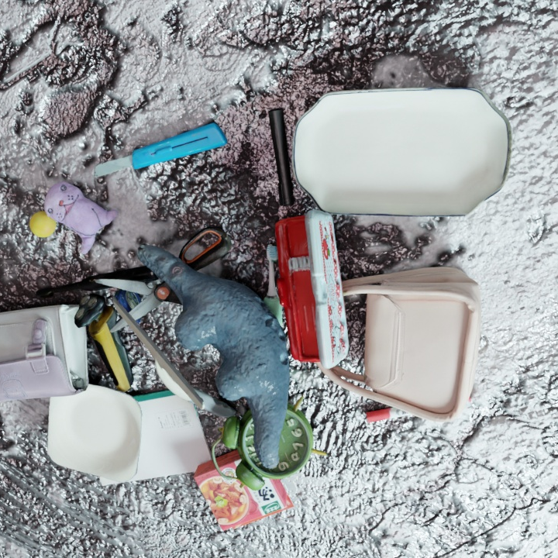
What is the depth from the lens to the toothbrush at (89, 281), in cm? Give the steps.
Opposite edges: (36, 292), (153, 273)
Physical size parallel to the image plane ≈ 18.5 cm
Size in pixels = √((153 − 36)² + (292 − 273)²) = 119 px
Focal length ≈ 710 px
Depth = focal length × physical size ÷ size in pixels = 710 × 18.5 ÷ 119 = 110.4 cm
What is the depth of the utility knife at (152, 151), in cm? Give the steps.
Opposite edges: (94, 175), (223, 132)
Physical size parallel to the image plane ≈ 19.5 cm
Size in pixels = √((223 − 94)² + (175 − 132)²) = 136 px
Depth = focal length × physical size ÷ size in pixels = 710 × 19.5 ÷ 136 = 101.8 cm
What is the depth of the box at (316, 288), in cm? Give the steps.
Opposite edges: (308, 212), (328, 367)
Physical size parallel to the image plane ≈ 20.7 cm
Size in pixels = √((328 − 308)² + (367 − 212)²) = 156 px
Depth = focal length × physical size ÷ size in pixels = 710 × 20.7 ÷ 156 = 94.2 cm
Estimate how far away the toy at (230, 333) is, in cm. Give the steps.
Opposite edges: (137, 251), (279, 459)
Physical size parallel to the image plane ≈ 35.0 cm
Size in pixels = √((279 − 137)² + (459 − 251)²) = 252 px
Depth = focal length × physical size ÷ size in pixels = 710 × 35.0 ÷ 252 = 98.6 cm
